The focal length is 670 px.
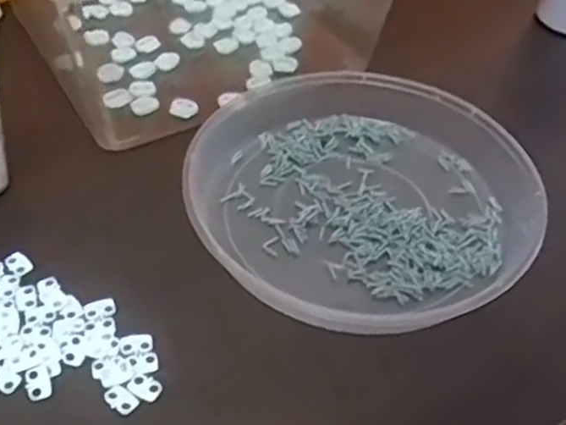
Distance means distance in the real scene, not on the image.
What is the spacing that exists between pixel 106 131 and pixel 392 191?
225 mm

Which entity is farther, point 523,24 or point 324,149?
point 523,24

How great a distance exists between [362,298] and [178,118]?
0.220 m

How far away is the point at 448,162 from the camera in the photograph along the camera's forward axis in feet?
1.696

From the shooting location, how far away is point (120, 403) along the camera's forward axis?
0.362m

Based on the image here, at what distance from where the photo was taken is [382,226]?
464 millimetres

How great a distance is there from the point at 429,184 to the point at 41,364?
298 millimetres

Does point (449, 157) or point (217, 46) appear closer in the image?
point (449, 157)

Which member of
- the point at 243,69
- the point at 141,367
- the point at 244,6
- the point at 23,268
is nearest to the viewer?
the point at 141,367

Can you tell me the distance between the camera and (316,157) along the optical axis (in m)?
0.516

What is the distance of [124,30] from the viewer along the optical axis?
62.2 cm

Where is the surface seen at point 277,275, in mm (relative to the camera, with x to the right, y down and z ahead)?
(-3, 41, 433)

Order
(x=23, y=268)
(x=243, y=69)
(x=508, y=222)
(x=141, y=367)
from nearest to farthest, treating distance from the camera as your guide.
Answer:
(x=141, y=367), (x=23, y=268), (x=508, y=222), (x=243, y=69)

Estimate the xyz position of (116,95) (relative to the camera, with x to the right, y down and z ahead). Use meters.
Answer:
(-0.140, -0.099, 0.553)

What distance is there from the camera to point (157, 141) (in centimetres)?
52.2

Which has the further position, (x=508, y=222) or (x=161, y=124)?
(x=161, y=124)

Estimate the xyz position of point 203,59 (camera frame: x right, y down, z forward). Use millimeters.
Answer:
(-72, -138, 600)

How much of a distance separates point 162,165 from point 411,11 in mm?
553

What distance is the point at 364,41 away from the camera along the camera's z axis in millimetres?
621

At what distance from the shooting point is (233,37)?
0.629m

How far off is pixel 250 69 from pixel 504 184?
0.239m

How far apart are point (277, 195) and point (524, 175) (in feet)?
0.565

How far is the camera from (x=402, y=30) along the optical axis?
95.9 cm
